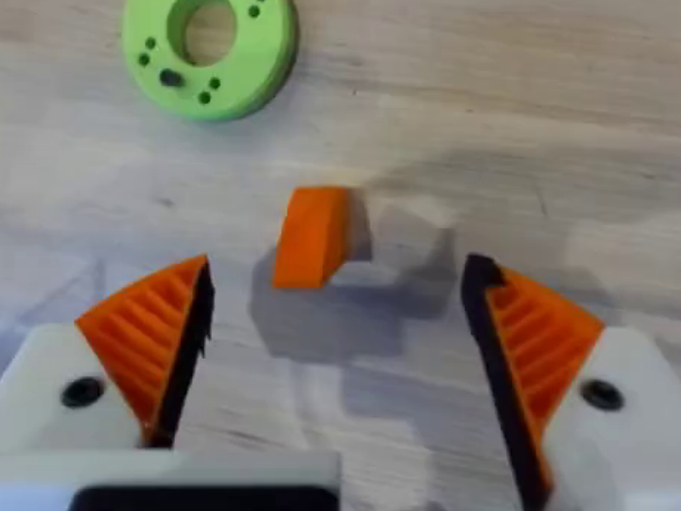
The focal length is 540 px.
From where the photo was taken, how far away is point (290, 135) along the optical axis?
11.43 inches

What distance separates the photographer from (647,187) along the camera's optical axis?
0.271 m

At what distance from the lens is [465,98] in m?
0.277

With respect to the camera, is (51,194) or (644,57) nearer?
(644,57)

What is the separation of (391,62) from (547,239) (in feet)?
0.397

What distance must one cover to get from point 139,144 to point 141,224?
0.148ft

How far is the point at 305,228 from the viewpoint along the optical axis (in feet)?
0.733

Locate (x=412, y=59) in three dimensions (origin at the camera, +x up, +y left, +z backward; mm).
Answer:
(101, -37, -278)

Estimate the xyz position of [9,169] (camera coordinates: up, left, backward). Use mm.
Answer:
(50, 194, -313)

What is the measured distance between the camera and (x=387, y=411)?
0.299 m

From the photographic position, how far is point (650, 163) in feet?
0.884

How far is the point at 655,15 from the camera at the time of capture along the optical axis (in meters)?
0.262

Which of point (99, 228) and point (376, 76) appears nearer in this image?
point (376, 76)

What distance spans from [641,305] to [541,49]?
0.455ft

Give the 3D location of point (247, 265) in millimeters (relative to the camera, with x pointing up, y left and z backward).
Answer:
(-6, 52, -301)

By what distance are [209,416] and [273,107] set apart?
179mm

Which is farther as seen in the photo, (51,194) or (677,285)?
(51,194)

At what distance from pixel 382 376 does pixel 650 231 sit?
155mm

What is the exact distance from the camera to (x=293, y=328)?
301mm

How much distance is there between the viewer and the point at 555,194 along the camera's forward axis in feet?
0.907

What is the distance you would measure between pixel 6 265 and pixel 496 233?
0.930 ft
